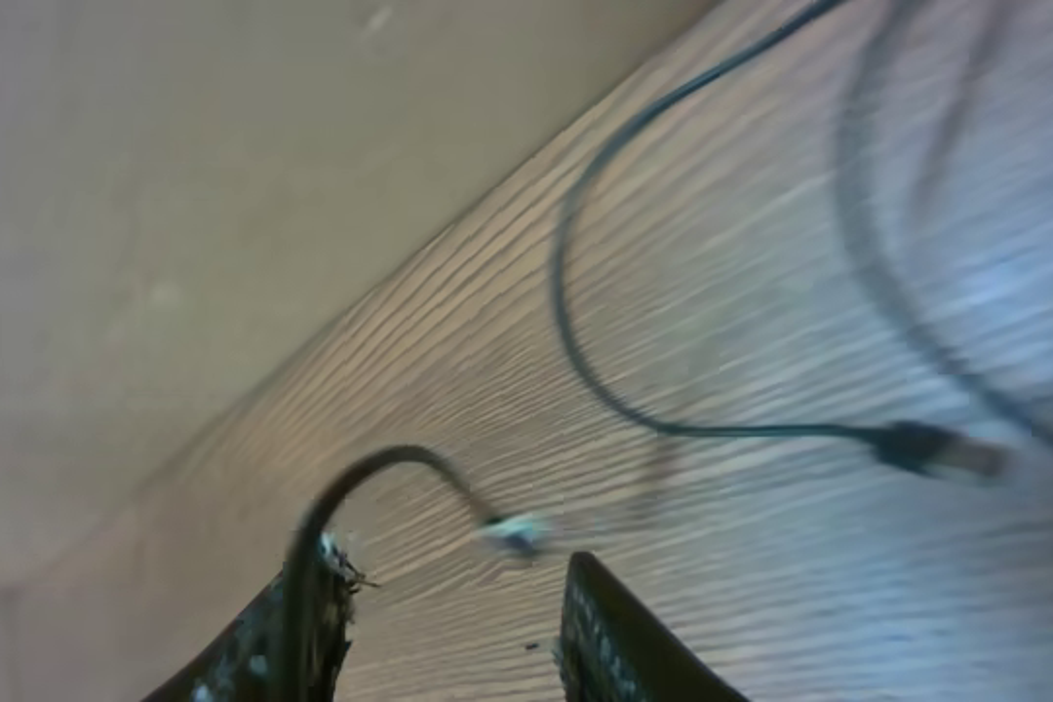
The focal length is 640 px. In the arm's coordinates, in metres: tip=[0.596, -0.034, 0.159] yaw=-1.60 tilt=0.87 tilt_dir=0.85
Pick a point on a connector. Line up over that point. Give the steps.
Connector: pixel (927, 449)
Where the gripper would land: (790, 481)
Error right in the image ≈ 0.040 m
Error up in the image ≈ 0.013 m
Image right, in the arm's axes = (cos(yaw), sin(yaw)) = (cos(-1.60), sin(-1.60)) = (-0.029, -1.000)
Image up, in the arm's axes = (-sin(yaw), cos(yaw)) = (1.000, -0.029)
Move = error right × image right + error up × image up = 0.040 × (-0.029, -1.000) + 0.013 × (1.000, -0.029) = (0.012, -0.040) m
New position = tip + move = (0.596, -0.034) + (0.012, -0.040) = (0.608, -0.074) m
Length of the move = √(0.012² + (-0.040)²) = 0.042 m
Lined up already (within 0.02 m)? 0.042 ≥ 0.02, so no
